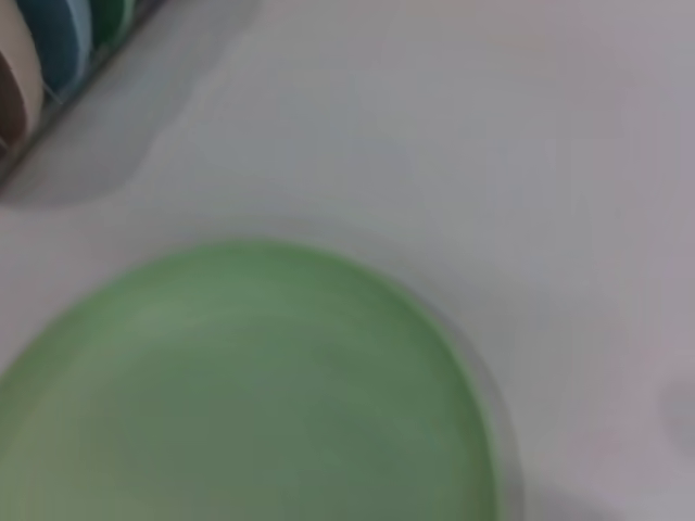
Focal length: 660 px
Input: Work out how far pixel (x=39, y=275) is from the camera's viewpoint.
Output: 309 millimetres
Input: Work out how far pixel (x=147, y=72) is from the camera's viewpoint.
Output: 352 millimetres
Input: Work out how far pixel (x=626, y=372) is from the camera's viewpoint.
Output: 258 millimetres
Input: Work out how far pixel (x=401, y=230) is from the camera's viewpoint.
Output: 292 millimetres
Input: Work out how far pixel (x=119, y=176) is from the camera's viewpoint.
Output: 326 millimetres
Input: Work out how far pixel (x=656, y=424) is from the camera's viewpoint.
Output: 250 millimetres
